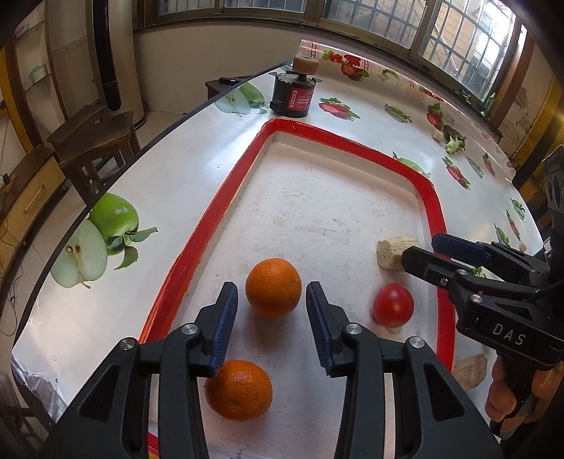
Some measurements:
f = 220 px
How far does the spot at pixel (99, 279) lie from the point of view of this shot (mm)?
124 mm
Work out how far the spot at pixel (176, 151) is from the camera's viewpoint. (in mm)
191 mm
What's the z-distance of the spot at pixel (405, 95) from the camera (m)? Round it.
0.41 m
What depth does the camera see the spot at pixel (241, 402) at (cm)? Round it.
8 cm
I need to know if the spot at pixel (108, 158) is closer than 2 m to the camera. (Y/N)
Y
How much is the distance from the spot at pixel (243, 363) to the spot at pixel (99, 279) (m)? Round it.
0.12 m
